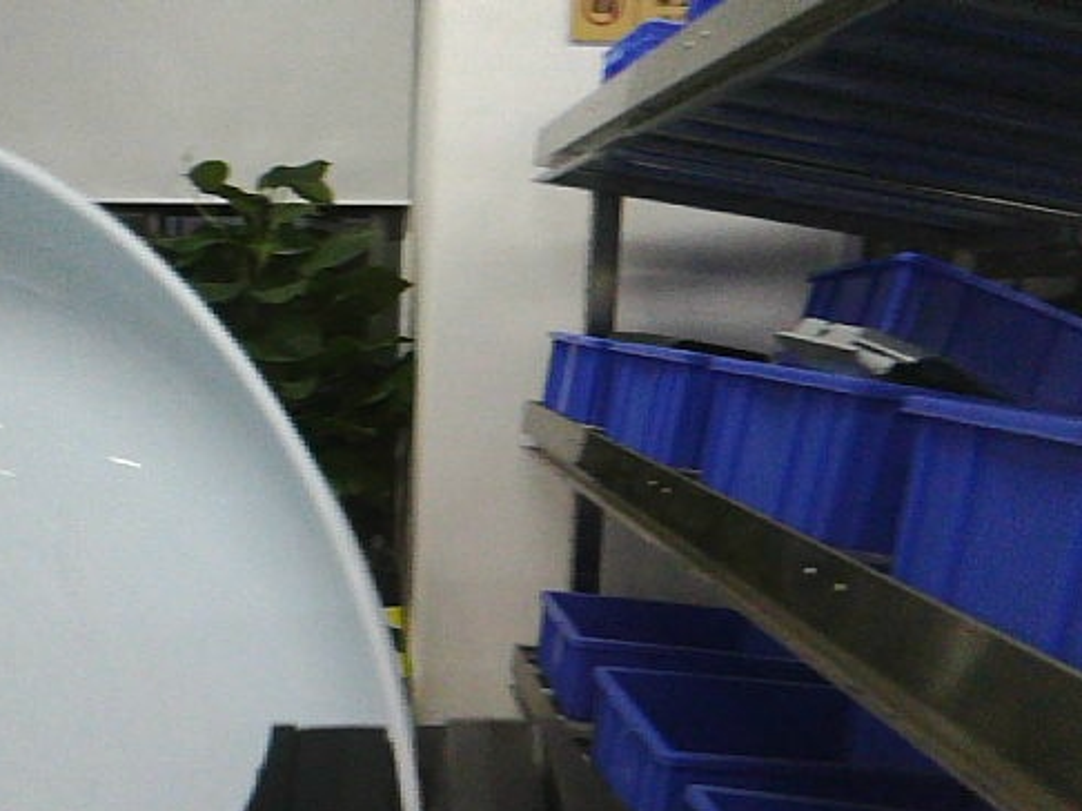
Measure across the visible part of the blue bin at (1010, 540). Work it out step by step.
Real size ≈ 14.8 cm
Edge pixels: (1005, 629), (1018, 411)
Size in pixels = √((1018 - 1005)² + (629 - 411)²) = 218 px
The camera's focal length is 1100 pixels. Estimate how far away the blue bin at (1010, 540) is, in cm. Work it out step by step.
Distance = focal length · real size / size in pixels = 1100 · 14.8 / 218 = 74.7 cm
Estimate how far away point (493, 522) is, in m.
2.341
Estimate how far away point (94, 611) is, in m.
0.157
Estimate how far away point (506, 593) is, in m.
2.398
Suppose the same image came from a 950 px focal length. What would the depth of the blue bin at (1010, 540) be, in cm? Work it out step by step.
Distance = focal length · real size / size in pixels = 950 · 14.8 / 218 = 64.5 cm
